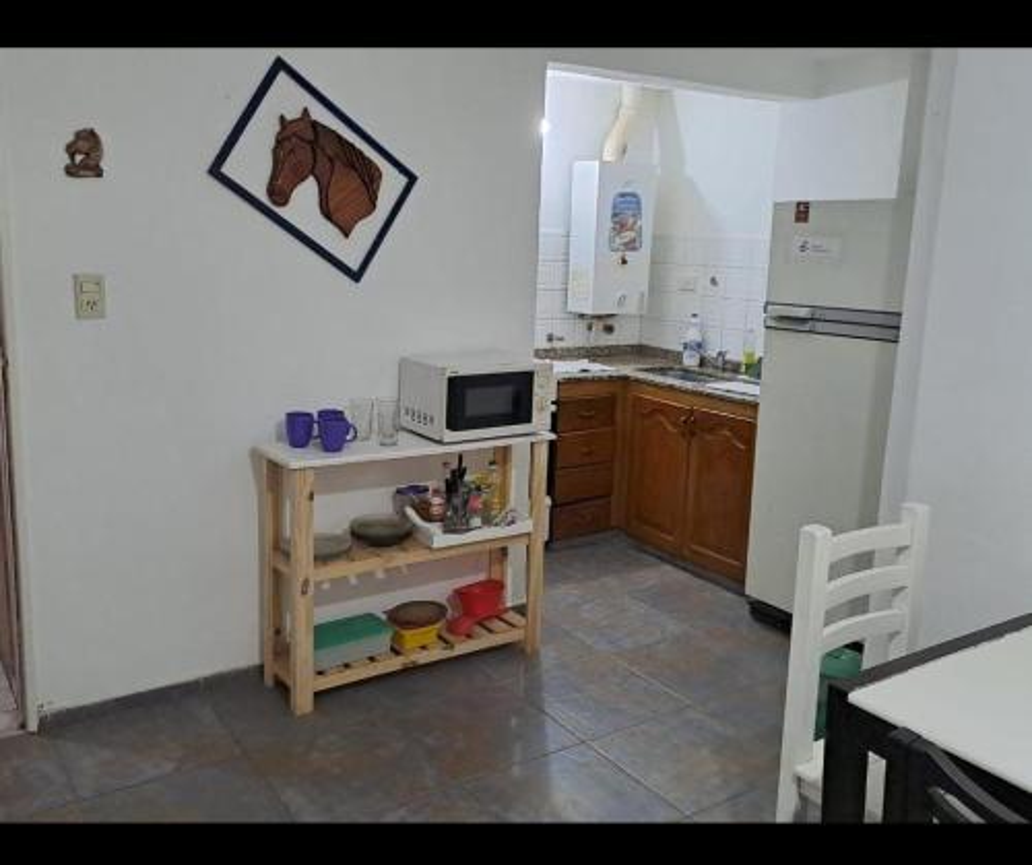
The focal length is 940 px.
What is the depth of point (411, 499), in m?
2.936
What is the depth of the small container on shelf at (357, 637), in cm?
278.3
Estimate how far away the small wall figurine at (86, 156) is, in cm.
229.5
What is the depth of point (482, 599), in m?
3.066
